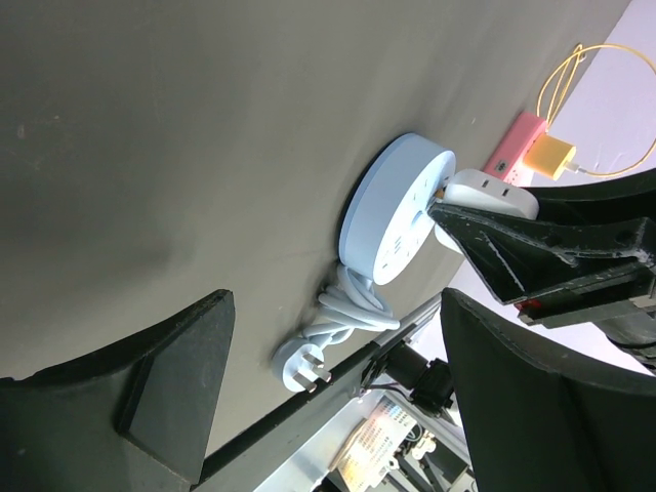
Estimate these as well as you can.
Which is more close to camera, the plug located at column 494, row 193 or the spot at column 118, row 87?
The spot at column 118, row 87 is closer to the camera.

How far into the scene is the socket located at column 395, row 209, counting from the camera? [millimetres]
I'd say 222 mm.

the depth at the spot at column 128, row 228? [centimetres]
It's about 12.5 cm away.

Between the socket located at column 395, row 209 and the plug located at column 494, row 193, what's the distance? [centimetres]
~6.5 cm

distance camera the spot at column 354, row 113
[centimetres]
The camera is 19.1 cm from the spot at column 354, row 113.

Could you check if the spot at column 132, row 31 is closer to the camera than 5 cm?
No

